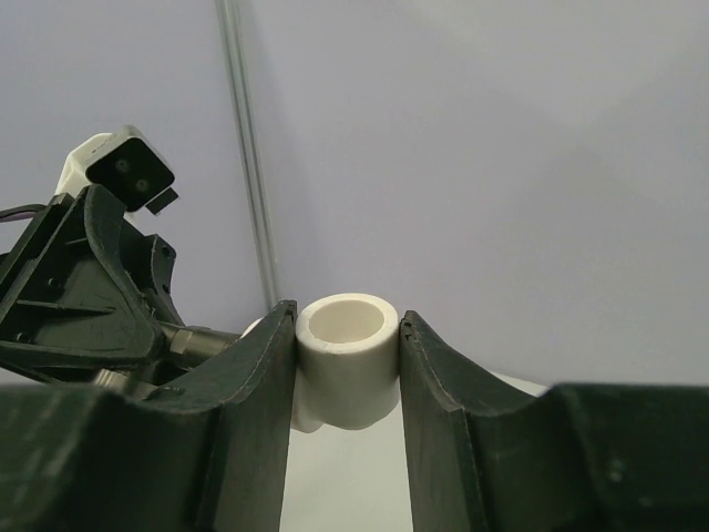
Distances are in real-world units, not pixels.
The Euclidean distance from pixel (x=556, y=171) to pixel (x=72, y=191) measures 561 mm.
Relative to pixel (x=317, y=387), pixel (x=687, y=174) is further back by 372 mm.
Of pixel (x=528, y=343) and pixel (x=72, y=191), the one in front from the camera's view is pixel (x=72, y=191).
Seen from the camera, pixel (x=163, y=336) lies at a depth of 186 mm.
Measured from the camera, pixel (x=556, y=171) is 590 mm away.
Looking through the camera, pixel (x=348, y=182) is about 809 mm away.
